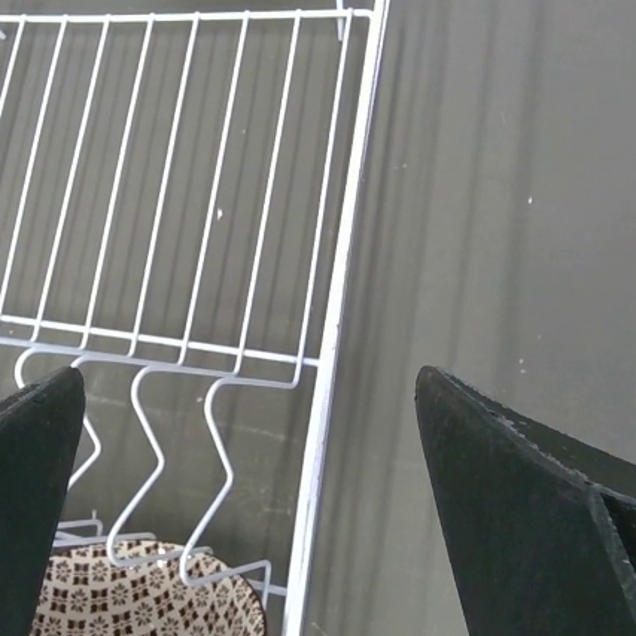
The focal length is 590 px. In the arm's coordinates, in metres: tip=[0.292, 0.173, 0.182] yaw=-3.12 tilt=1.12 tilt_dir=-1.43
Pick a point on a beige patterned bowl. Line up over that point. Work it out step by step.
Beige patterned bowl: at (100, 606)
Spot straight below the gripper: (326, 408)
Error right in the picture: about -0.102 m
Error up in the picture: about -0.093 m
Picture right, in the arm's axes = (cos(yaw), sin(yaw)) = (cos(-3.12), sin(-3.12)) = (-1.000, -0.022)
Picture up, in the arm's axes = (-sin(yaw), cos(yaw)) = (0.022, -1.000)
Move = error right * picture right + error up * picture up = -0.102 * (-1.000, -0.022) + (-0.093) * (0.022, -1.000) = (0.100, 0.095) m
Goal = tip + move = (0.292, 0.173) + (0.100, 0.095) = (0.392, 0.268) m
Distance to move = sqrt(0.100^2 + 0.095^2) = 0.138 m
Lined up already (within 0.02 m)? 0.138 >= 0.02, so no
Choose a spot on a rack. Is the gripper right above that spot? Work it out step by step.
Rack: at (163, 234)
Spot straight below the gripper: (326, 408)
Error right in the picture: about -0.095 m
Error up in the picture: about 0.101 m
Picture right, in the arm's axes = (cos(yaw), sin(yaw)) = (cos(-3.12), sin(-3.12)) = (-1.000, -0.022)
Picture up, in the arm's axes = (-sin(yaw), cos(yaw)) = (0.022, -1.000)
Move = error right * picture right + error up * picture up = -0.095 * (-1.000, -0.022) + 0.101 * (0.022, -1.000) = (0.097, -0.099) m
Goal = tip + move = (0.292, 0.173) + (0.097, -0.099) = (0.389, 0.074) m
Distance to move = sqrt(0.097^2 + (-0.099)^2) = 0.139 m
Lined up (within 0.02 m)? 0.139 >= 0.02, so no
